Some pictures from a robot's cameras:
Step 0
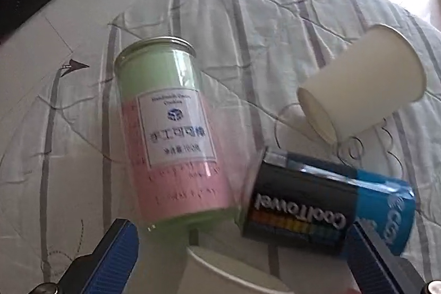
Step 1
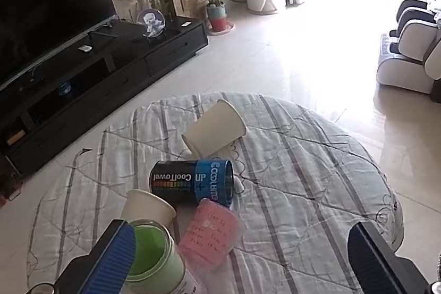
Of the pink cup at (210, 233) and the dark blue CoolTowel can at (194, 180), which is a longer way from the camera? The dark blue CoolTowel can is the more distant one.
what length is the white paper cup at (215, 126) 9.5 cm.
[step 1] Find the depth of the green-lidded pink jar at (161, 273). Approximately 26.5 cm.
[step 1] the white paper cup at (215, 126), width Roughly 6.2 cm.
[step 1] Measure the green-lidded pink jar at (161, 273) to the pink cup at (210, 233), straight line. Best guess: 11.1 cm.
